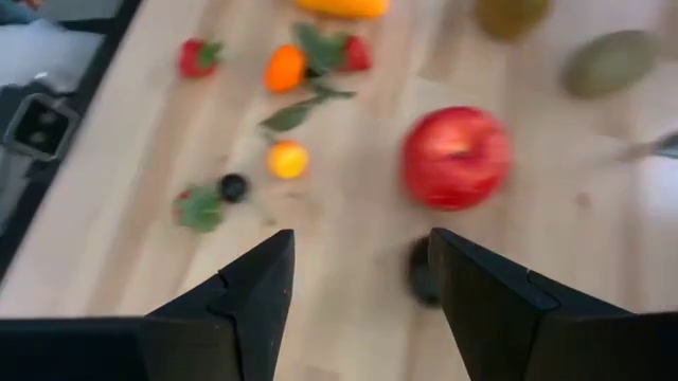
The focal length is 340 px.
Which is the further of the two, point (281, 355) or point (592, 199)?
point (592, 199)

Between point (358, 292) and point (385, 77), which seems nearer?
point (358, 292)

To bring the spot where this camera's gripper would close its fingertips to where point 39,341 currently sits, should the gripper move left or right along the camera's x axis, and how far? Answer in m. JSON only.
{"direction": "left", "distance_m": 0.040}

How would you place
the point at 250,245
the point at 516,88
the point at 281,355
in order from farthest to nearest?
1. the point at 516,88
2. the point at 250,245
3. the point at 281,355

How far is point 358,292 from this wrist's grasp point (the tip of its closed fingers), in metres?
0.172

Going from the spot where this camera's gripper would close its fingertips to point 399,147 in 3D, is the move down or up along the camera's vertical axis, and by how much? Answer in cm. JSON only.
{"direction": "up", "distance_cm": 5.5}

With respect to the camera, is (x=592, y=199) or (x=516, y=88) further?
(x=516, y=88)

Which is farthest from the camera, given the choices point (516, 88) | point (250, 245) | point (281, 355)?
point (516, 88)

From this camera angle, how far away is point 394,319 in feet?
0.867

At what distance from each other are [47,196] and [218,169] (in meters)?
0.145

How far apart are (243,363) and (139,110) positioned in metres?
0.313

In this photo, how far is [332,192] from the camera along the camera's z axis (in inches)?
11.47

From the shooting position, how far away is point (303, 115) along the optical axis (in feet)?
0.996

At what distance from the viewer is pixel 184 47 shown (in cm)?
29.9

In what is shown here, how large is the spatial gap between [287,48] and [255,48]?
0.061 metres

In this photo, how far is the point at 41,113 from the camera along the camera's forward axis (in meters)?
0.265

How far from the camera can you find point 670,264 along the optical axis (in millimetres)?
278

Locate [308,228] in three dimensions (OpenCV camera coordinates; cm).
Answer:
(-2.3, 3.2, 28.3)

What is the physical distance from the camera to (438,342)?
26.0cm

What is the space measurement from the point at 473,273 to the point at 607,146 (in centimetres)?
31.6

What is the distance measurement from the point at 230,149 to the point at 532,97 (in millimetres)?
280

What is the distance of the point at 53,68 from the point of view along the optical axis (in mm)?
323

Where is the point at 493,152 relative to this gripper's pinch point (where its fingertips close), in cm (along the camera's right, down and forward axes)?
(9.4, -4.3, 12.1)

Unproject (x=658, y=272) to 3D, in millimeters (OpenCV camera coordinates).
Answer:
(261, 67, 276)

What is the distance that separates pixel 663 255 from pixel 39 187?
0.524 m

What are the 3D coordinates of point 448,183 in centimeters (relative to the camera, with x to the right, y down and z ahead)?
(7.5, -0.4, 23.0)

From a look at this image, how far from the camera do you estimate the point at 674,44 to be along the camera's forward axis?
0.335 meters
